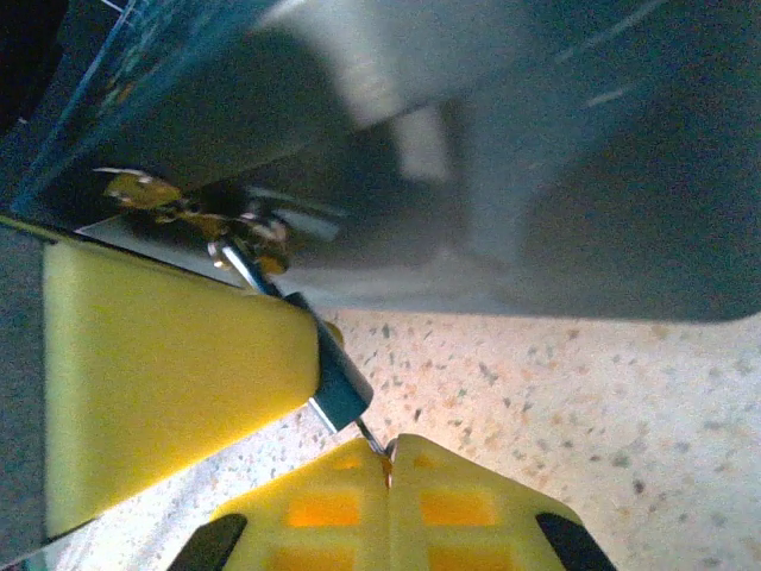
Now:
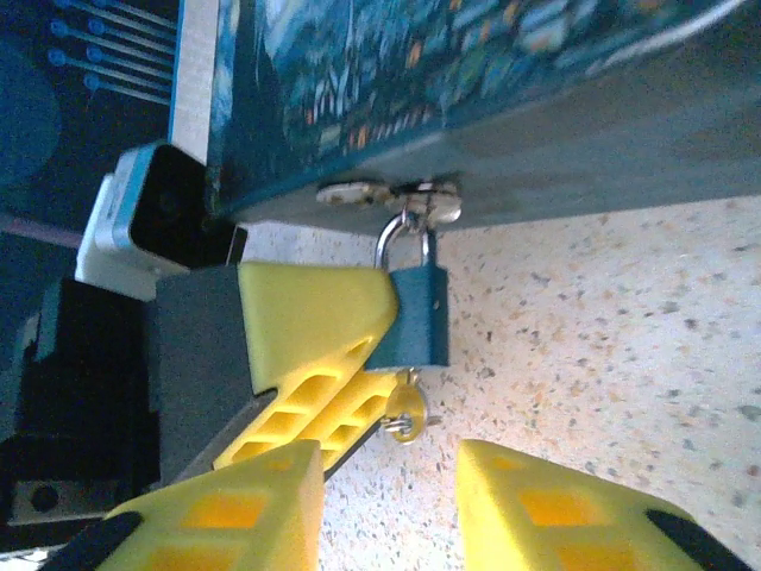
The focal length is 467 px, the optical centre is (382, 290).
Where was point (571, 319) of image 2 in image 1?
[510, 431]
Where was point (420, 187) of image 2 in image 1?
moved
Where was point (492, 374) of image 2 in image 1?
hidden
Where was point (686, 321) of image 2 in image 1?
[634, 482]
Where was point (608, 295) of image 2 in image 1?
[556, 420]
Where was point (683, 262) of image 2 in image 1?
[647, 415]
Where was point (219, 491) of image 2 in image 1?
moved
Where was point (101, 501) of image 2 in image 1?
out of view
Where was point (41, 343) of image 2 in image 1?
out of view
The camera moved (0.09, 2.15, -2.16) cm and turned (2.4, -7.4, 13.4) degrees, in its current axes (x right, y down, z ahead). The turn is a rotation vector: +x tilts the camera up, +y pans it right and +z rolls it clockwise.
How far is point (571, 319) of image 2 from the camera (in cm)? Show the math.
Same point in image 1: (510, 431)
Lens distortion: small
Corrected for the turn = (510, 431) rotated by (-2.4, 7.4, -13.4) degrees = (613, 417)
Disparity in y = 417 − 319 = 98 px
Pixels from centre = 417 − 290 = 127 px
Depth = (focal length × move down − pixels from centre × move ahead) / disparity = (467 × 2.15 − 127 × (-2.16)) / 98 = (1004.05 − (-274.32)) / 98 = 1278.37 / 98 = 13.0 cm
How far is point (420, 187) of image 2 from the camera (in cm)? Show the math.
Same point in image 1: it moved, so can't triangulate
Depth by eye ≈ 9.9 cm
